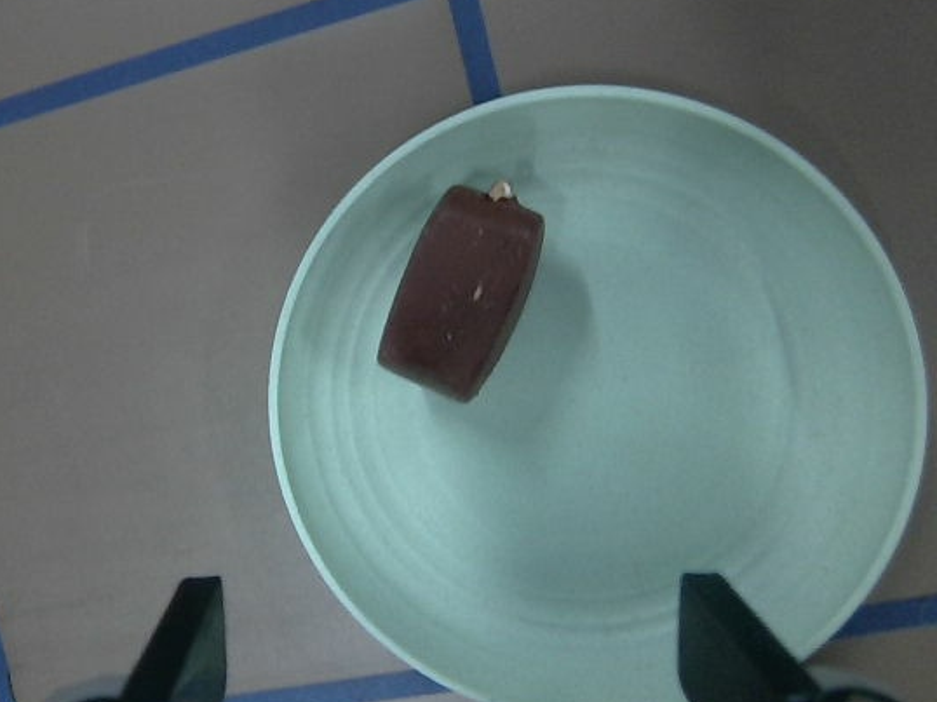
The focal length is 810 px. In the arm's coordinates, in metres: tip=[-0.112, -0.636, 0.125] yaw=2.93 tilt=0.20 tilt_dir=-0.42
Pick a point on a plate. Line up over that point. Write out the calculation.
Plate: at (702, 399)
Where the gripper would land: (487, 454)
Offset right in the image ≈ 0.070 m
Offset up in the image ≈ 0.020 m
Image right, in the arm's axes = (cos(yaw), sin(yaw)) = (cos(2.93), sin(2.93)) = (-0.978, 0.210)
Image up, in the arm's axes = (-sin(yaw), cos(yaw)) = (-0.210, -0.978)
Move = offset right * image right + offset up * image up = 0.070 * (-0.978, 0.210) + 0.020 * (-0.210, -0.978) = (-0.073, -0.005) m
Target = tip + move = (-0.112, -0.636) + (-0.073, -0.005) = (-0.185, -0.641) m
Distance to move = sqrt((-0.073)^2 + (-0.005)^2) = 0.073 m
Lined up before moving (within 0.02 m)? 0.073 >= 0.02, so no
